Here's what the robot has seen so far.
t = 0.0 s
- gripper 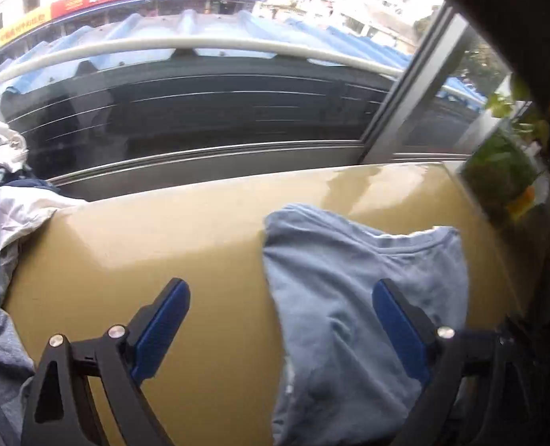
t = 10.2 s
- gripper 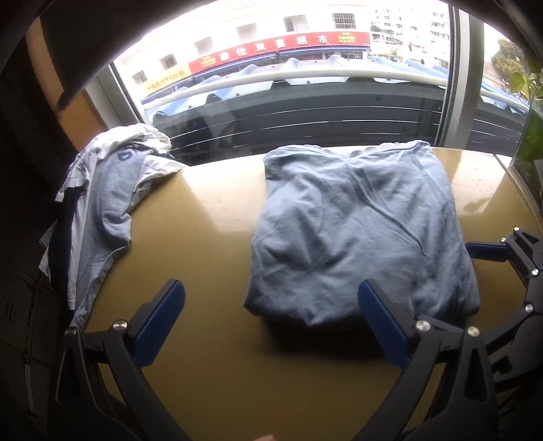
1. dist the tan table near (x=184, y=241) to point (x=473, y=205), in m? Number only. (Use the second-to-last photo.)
0.481
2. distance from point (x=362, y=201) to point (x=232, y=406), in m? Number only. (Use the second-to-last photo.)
0.246
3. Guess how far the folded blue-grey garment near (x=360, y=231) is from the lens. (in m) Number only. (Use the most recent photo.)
0.168
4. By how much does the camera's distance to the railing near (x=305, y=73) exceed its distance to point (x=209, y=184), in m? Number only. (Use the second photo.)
0.107
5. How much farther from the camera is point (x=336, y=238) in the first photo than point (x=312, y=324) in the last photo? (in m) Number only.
0.060
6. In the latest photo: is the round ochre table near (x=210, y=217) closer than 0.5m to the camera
Yes.
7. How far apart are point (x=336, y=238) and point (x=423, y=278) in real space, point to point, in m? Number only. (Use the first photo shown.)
0.100
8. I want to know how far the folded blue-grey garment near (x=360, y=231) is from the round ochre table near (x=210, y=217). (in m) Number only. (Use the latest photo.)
0.174
